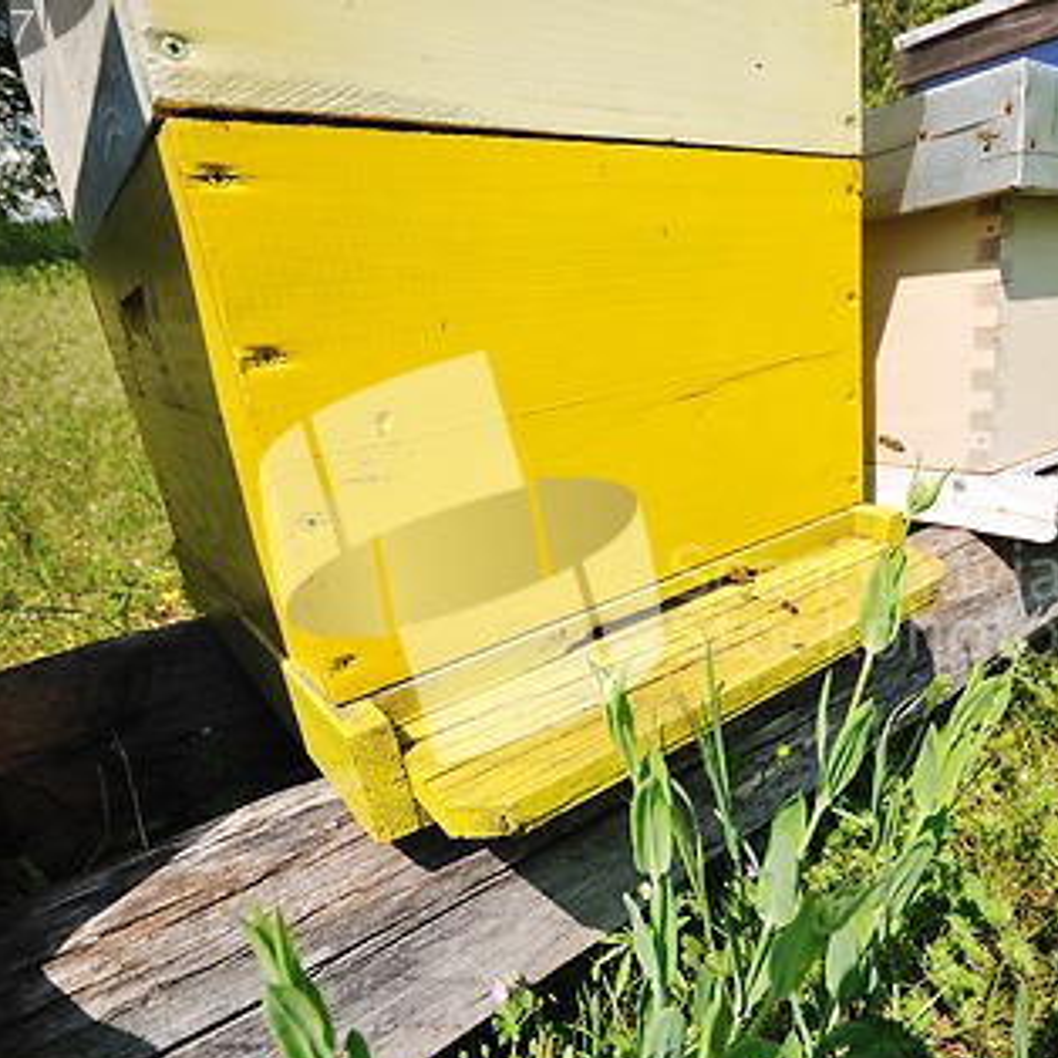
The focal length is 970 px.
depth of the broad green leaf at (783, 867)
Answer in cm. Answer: 46.1 centimeters
